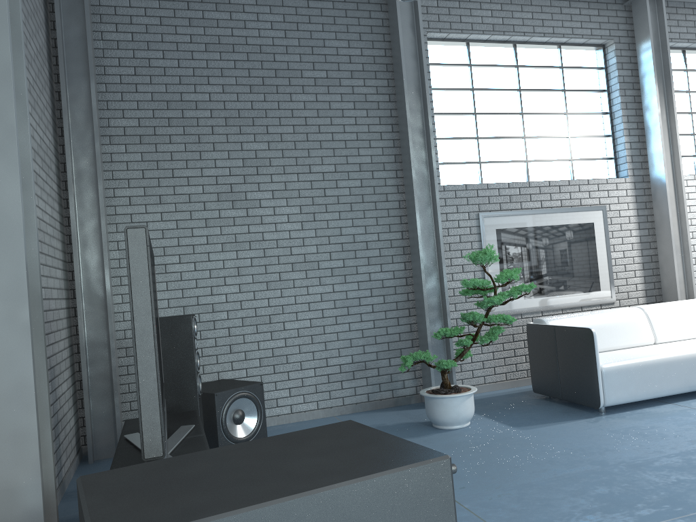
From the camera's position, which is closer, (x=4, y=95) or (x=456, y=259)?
(x=4, y=95)

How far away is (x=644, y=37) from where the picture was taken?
6286 millimetres

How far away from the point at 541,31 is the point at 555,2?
38 cm

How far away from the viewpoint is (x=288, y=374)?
5.22 m

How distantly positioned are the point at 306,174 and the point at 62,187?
2.00 meters

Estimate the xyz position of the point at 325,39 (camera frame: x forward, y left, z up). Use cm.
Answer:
(549, 20, 202)

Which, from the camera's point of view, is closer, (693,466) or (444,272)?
(693,466)

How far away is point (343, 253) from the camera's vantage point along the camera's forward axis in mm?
5429

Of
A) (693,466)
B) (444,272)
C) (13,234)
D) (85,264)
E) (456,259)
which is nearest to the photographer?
(13,234)

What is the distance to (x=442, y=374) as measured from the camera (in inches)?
183

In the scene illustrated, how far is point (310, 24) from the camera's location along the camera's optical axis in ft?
17.9

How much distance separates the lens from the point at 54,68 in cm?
481

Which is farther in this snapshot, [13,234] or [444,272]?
[444,272]

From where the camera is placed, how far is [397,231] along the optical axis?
5.60 metres

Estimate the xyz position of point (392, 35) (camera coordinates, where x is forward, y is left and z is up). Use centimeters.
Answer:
(553, -41, 207)

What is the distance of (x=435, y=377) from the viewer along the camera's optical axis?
5388mm

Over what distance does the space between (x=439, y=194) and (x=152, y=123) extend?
265cm

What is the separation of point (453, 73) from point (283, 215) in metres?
2.35

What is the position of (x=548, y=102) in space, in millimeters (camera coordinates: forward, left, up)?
(6394, -2131, 1676)

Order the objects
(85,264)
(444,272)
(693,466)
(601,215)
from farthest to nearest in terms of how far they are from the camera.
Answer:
(601,215), (444,272), (85,264), (693,466)

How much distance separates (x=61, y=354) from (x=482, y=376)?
3.67m

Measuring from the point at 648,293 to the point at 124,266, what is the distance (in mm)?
5235

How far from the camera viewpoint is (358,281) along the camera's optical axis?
17.9 feet
